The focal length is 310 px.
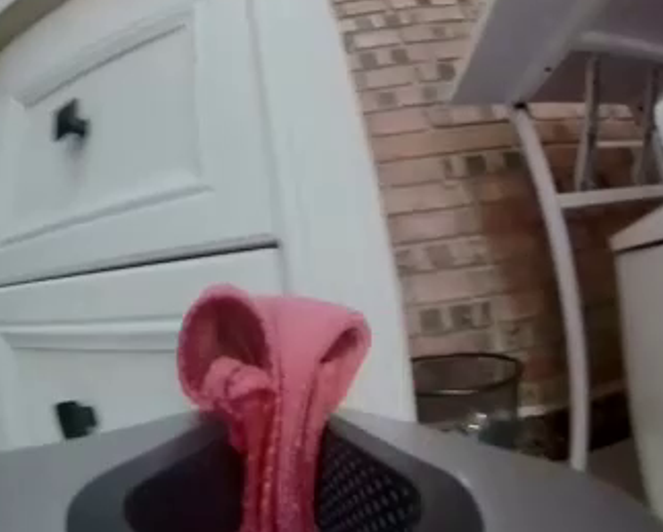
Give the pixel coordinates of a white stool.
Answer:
(579, 132)

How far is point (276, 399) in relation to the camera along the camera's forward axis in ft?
0.272

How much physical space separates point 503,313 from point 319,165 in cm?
59.2

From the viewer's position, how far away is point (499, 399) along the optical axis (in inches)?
16.61

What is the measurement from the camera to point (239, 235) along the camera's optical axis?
153mm

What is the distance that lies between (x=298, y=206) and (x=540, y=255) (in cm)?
64.3

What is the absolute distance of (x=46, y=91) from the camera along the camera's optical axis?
184mm

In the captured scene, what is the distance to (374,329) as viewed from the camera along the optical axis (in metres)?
0.143

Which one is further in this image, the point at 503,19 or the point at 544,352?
the point at 544,352

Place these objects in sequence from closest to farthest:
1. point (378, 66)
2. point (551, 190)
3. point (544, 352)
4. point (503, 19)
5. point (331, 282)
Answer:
point (331, 282) < point (503, 19) < point (551, 190) < point (544, 352) < point (378, 66)

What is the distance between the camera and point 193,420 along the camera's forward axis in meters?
0.080

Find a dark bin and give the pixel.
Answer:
(466, 391)

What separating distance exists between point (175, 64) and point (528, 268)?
687mm

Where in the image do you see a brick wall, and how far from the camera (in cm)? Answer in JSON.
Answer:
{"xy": [423, 31], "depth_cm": 66.5}

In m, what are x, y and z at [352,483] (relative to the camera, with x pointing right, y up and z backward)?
(0.007, -0.061, -0.078)

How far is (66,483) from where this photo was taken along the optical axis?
4.2cm

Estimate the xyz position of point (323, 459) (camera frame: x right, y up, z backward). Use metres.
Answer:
(-0.001, -0.063, -0.093)

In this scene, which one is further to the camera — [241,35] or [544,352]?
[544,352]

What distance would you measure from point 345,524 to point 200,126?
0.199 meters

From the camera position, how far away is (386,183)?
642mm
